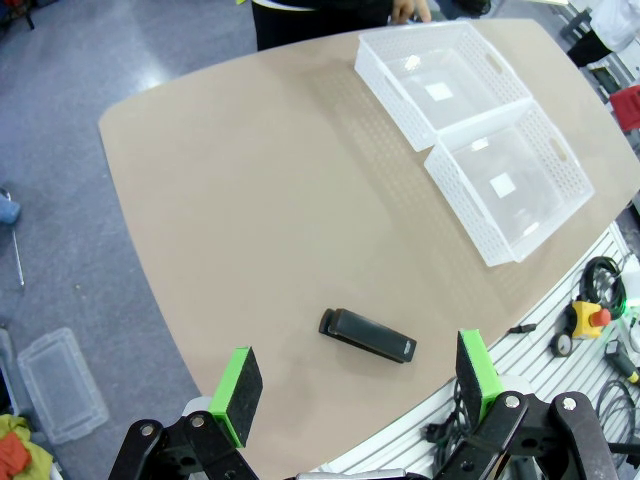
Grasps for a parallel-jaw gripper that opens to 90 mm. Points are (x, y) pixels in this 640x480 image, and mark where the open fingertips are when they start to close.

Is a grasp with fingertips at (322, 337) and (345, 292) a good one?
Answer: No

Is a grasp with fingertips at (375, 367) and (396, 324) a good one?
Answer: Yes

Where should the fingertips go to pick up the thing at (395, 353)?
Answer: [[360, 357], [375, 318]]

